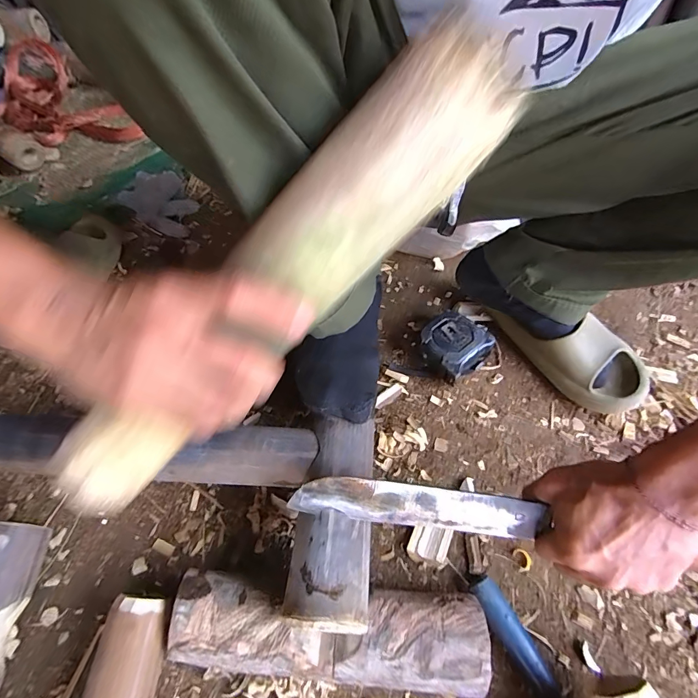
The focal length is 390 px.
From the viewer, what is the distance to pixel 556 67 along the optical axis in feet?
0.782

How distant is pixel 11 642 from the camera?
0.371 metres

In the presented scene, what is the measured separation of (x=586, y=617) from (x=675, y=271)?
0.347 meters

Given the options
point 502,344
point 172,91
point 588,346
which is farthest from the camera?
point 502,344

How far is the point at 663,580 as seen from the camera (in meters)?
0.271

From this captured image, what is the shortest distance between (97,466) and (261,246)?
17.9 cm

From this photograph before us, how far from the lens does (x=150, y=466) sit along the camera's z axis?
0.261m

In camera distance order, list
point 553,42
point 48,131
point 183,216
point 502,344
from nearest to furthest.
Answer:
point 553,42
point 502,344
point 183,216
point 48,131

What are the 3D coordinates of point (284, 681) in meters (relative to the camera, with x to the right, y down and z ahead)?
(-0.058, 0.300, 0.353)

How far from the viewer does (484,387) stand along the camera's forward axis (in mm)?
512

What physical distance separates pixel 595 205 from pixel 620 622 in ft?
1.307

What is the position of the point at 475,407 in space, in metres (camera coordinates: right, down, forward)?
(0.160, 0.074, 0.498)

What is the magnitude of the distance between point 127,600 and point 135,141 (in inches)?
34.37

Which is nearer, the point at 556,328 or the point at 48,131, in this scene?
the point at 556,328

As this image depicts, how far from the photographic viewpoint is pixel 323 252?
21.4 centimetres

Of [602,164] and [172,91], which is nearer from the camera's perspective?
[172,91]

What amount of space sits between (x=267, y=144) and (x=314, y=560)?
0.305 metres

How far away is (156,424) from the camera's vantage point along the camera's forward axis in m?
0.251

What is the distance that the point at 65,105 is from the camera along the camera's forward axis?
0.927m

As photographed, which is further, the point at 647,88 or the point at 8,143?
the point at 8,143

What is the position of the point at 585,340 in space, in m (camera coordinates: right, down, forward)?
(0.285, -0.010, 0.476)

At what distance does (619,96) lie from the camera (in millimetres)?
310

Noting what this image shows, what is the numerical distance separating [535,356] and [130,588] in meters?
0.534
